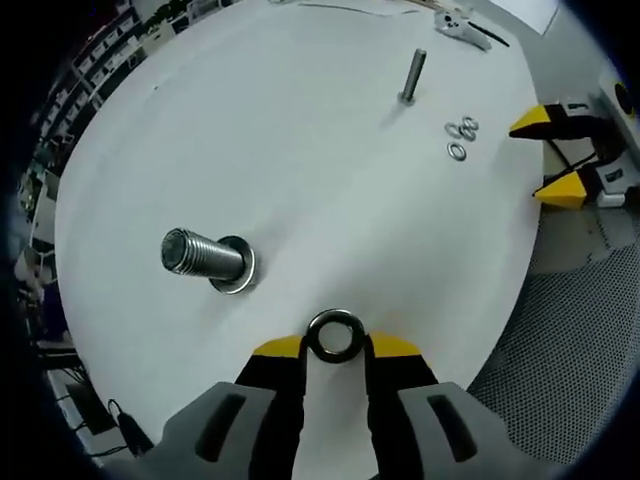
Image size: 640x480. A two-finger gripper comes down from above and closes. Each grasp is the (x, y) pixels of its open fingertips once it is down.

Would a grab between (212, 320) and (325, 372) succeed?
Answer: No

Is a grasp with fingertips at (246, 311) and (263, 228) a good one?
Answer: No

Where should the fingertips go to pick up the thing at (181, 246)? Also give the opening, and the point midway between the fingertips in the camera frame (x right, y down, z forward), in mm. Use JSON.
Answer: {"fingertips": [[207, 299], [222, 222]], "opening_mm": 41, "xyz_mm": [-62, 9, 98]}

